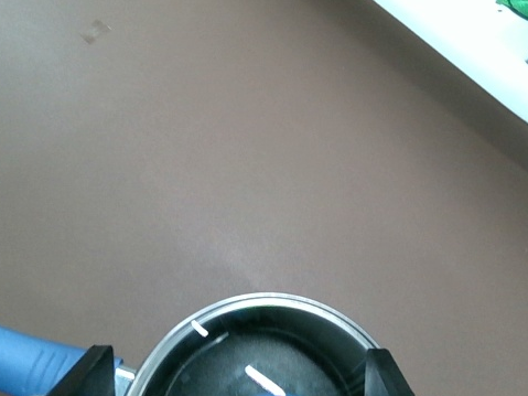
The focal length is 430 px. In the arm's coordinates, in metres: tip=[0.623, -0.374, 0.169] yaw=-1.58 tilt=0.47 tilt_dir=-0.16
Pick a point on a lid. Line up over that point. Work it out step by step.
Lid: at (283, 349)
Where the gripper would land: (241, 359)
Gap right in the picture: about 0.027 m
Gap up in the picture: about 0.006 m
Picture right, in the arm's axes = (cos(yaw), sin(yaw)) = (cos(-1.58), sin(-1.58)) = (-0.009, -1.000)
Picture up, in the arm's axes = (-sin(yaw), cos(yaw)) = (1.000, -0.009)
Move = gap right * picture right + gap up * picture up = 0.027 * (-0.009, -1.000) + 0.006 * (1.000, -0.009) = (0.006, -0.027) m
New position = tip + move = (0.623, -0.374) + (0.006, -0.027) = (0.629, -0.401) m
Distance to move = sqrt(0.006^2 + (-0.027)^2) = 0.028 m
Already lined up (within 0.02 m)? 0.028 >= 0.02, so no
